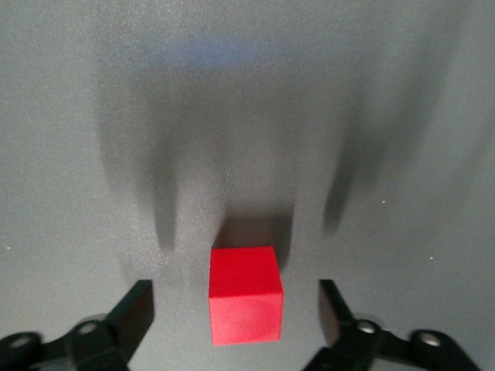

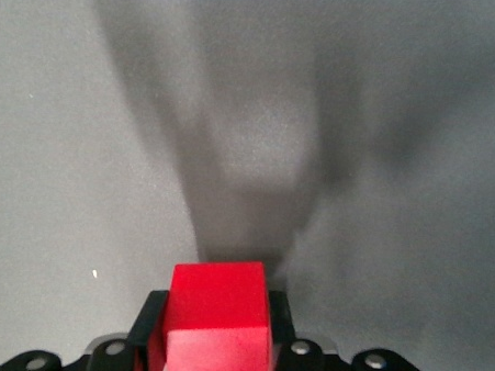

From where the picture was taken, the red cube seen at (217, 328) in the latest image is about 13.9 centimeters away.
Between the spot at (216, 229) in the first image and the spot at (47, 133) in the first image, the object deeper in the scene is the spot at (216, 229) in the first image.
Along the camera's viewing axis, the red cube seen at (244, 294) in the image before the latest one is 13.4 centimeters out.
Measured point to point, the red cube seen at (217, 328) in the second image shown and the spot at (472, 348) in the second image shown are 13.8 centimeters apart.
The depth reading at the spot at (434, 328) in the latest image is 20.1 centimeters.
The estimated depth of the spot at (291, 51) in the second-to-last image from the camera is 12.5 centimeters.
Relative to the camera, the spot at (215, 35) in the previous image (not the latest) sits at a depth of 12.0 centimeters.
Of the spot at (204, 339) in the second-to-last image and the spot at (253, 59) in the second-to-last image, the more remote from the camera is the spot at (204, 339) in the second-to-last image.
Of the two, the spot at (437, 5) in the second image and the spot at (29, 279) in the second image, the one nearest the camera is the spot at (437, 5) in the second image.
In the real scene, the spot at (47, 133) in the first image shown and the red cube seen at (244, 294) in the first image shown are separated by 11.2 centimeters, point to point.
